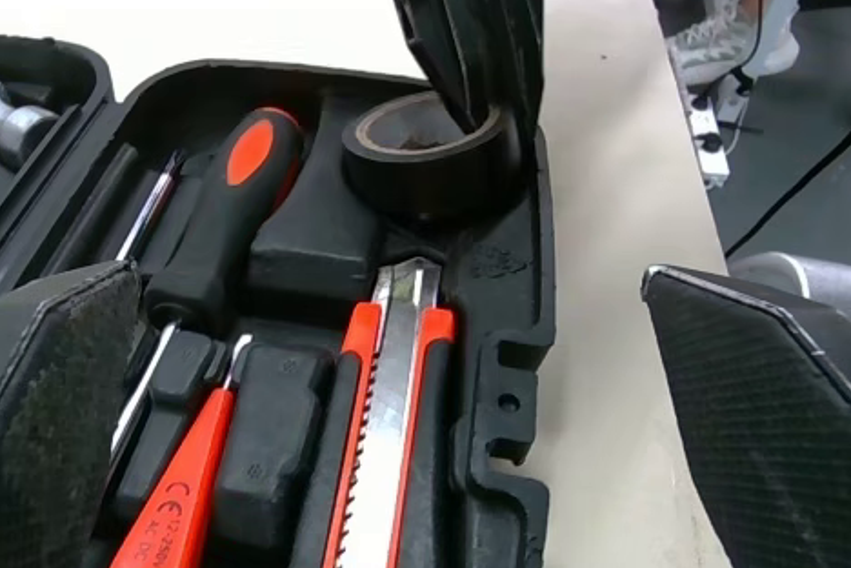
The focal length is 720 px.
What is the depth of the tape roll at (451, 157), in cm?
22.2
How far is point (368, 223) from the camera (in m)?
0.221
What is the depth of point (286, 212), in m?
0.223
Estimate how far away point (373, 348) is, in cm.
19.4
